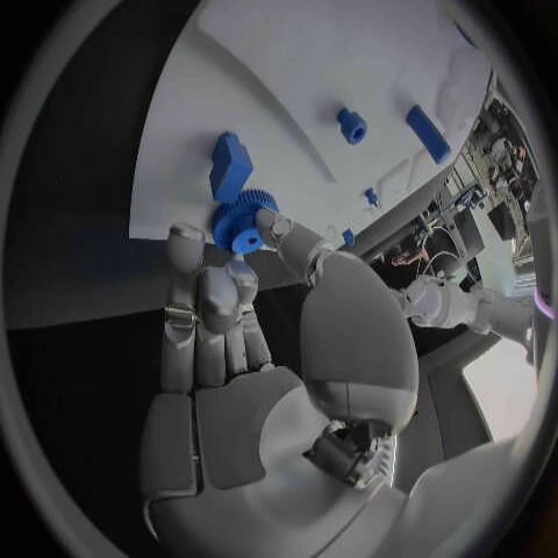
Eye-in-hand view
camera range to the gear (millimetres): 119
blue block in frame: True
